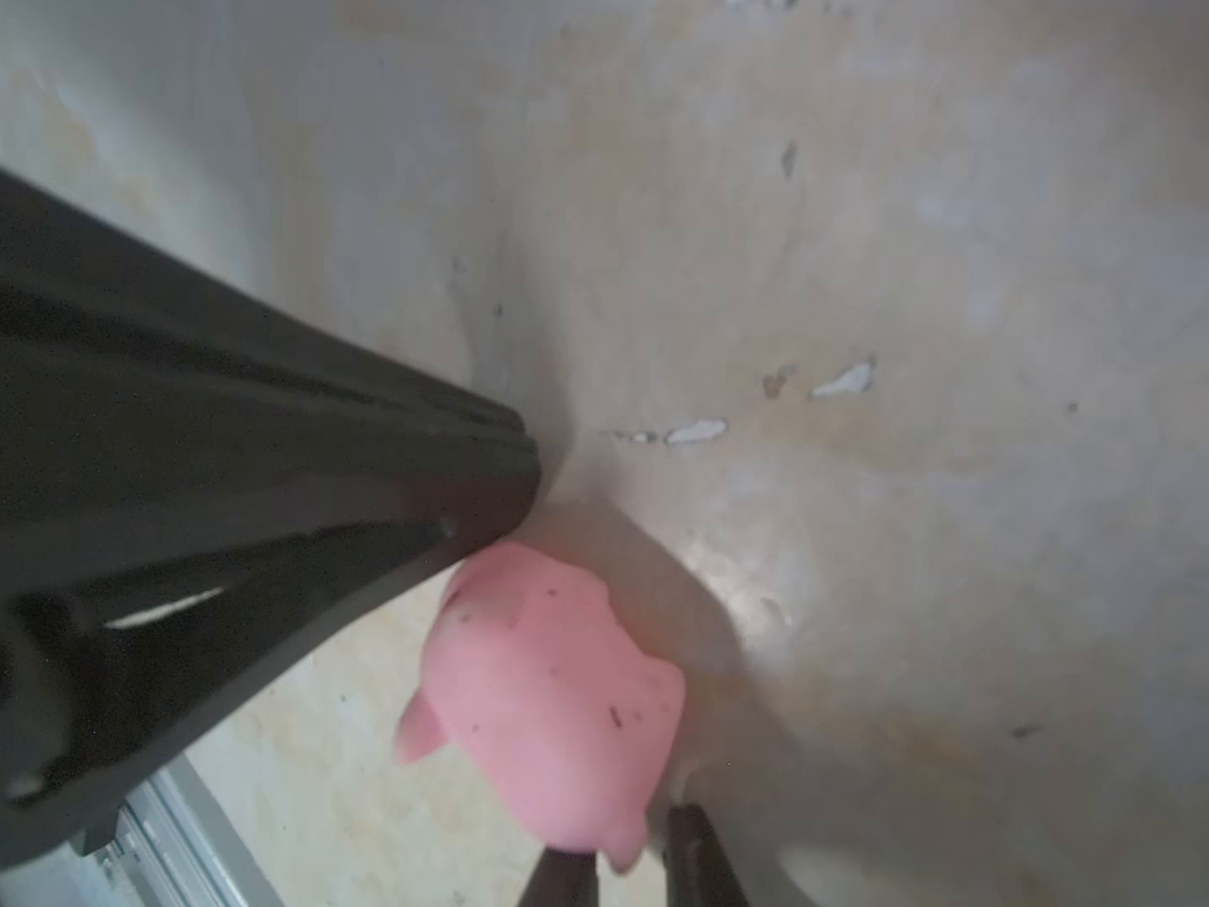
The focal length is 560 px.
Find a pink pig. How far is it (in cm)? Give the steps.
Position in the image: (542, 689)
Edges: (422, 652), (670, 747)
Span in the image = √((670 - 422)² + (747 - 652)²) = 266 px
Actual span ≈ 3.9 cm
Distance from the camera = focal length · actual span / span in the image = 560 · 3.9 / 266 = 8.2 cm
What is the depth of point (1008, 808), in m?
0.072
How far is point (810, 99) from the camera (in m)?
0.070
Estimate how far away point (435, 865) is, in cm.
13.5
